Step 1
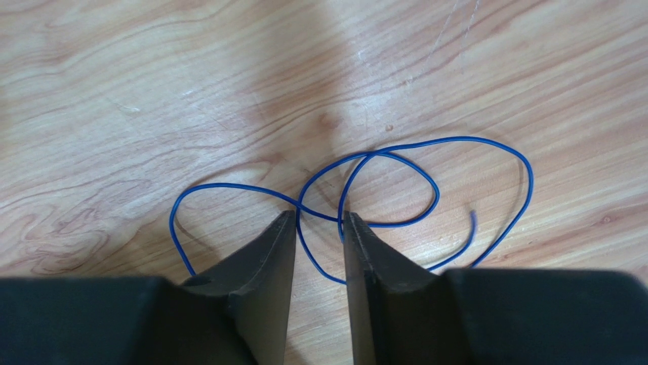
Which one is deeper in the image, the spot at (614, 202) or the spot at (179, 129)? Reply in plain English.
In terms of distance to the camera, between the spot at (179, 129) and the spot at (614, 202) the larger belongs to the spot at (614, 202).

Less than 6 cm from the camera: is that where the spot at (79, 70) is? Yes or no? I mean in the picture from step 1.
no

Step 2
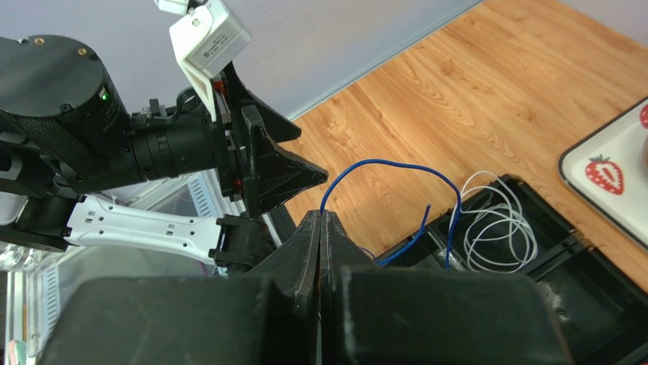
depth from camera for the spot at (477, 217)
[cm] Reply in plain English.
Seen from the camera, the spot at (477, 217) lies at a depth of 51.7 cm.

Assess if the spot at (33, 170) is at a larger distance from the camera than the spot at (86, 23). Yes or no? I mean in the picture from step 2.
no

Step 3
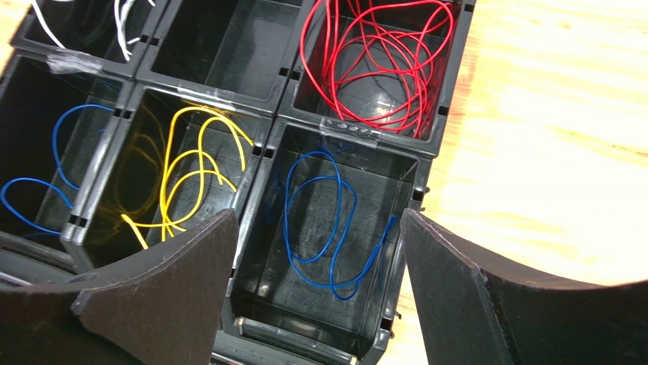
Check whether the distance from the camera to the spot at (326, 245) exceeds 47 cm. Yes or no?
no

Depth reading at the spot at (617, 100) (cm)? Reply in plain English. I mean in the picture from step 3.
The estimated depth of the spot at (617, 100) from the camera is 30.4 cm.

